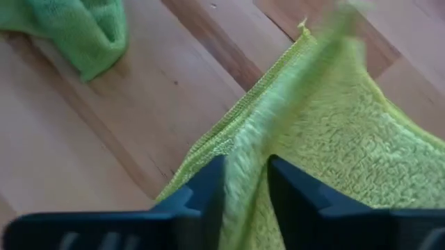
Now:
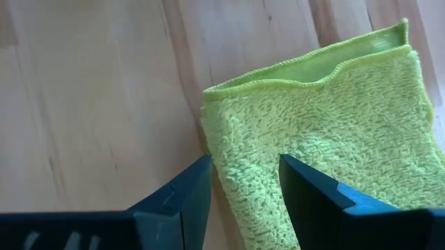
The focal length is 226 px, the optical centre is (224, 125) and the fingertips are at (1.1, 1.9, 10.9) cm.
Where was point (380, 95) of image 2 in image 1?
[322, 106]
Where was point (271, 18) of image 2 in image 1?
[177, 82]
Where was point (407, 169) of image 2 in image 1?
[380, 162]
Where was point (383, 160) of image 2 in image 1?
[351, 166]
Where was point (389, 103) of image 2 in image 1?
[332, 108]
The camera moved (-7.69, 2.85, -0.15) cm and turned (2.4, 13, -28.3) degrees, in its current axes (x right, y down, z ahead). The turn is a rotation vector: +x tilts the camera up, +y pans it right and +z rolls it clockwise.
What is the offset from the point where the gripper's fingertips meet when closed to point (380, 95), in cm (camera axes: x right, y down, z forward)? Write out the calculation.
Match in image 1: (322, 106)
Lens distortion: small
With the camera's turn undone = (322, 106) rotated by (-2.4, -13, 28.3) degrees = (263, 150)
Shift in x = 263 − 380 = -117 px
Pixels from centre = 263 − 224 = 39 px
Depth = (focal length × move right − pixels from centre × move ahead) ÷ shift = (226 × (-7.69) − 39 × (-0.15)) ÷ (-117) = (-1737.94 − (-5.85)) ÷ (-117) = -1732.09 ÷ (-117) = 14.8 cm
Right of the camera = (x − centre x) × depth ÷ focal length = (380 − 224) × 14.8 ÷ 226 = 10.2 cm
Down from the camera = (y − centre y) × depth ÷ focal length = (95 − 125) × 14.8 ÷ 226 = -2.0 cm
Offset = (right, down, depth) − fingertips = (10.2, -2.0, 14.8) − (1.1, 1.9, 10.9) = (9.1, -3.9, 3.9) cm
If I closed now, would that point be between the fingertips? no
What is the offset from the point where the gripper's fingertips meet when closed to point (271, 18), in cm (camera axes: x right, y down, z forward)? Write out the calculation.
Match in image 1: (177, 82)
Lens distortion: small
With the camera's turn undone = (177, 82) rotated by (-2.4, -13, 28.3) degrees = (149, 58)
Shift in x = 149 − 271 = -122 px
Pixels from centre = 149 − 224 = -75 px
Depth = (focal length × move right − pixels from centre × move ahead) ÷ shift = (226 × (-7.69) − (-75) × (-0.15)) ÷ (-122) = (-1737.94 − 11.25) ÷ (-122) = -1749.19 ÷ (-122) = 14.3 cm
Right of the camera = (x − centre x) × depth ÷ focal length = (271 − 224) × 14.3 ÷ 226 = 3.0 cm
Down from the camera = (y − centre y) × depth ÷ focal length = (18 − 125) × 14.3 ÷ 226 = -6.8 cm
Offset = (right, down, depth) − fingertips = (3.0, -6.8, 14.3) − (1.1, 1.9, 10.9) = (1.9, -8.7, 3.4) cm
If I closed now, would that point be between the fingertips? no
